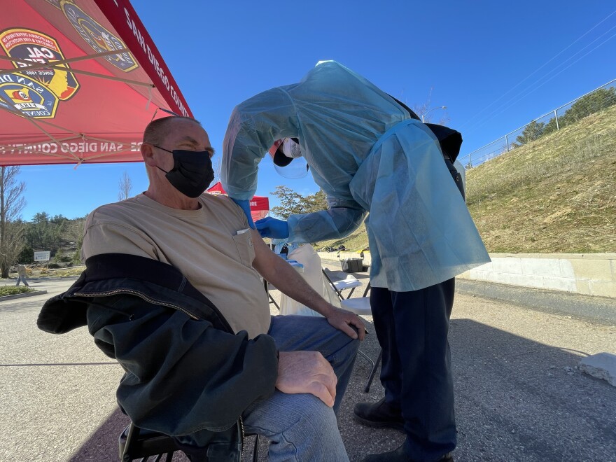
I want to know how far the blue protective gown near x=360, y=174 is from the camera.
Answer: 1.112m
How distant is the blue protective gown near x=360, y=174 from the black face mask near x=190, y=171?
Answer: 0.516m
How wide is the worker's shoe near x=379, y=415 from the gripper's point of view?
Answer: 0.113m
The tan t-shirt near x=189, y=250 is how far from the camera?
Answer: 0.915m
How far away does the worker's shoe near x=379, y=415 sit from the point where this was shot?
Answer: 1.331m
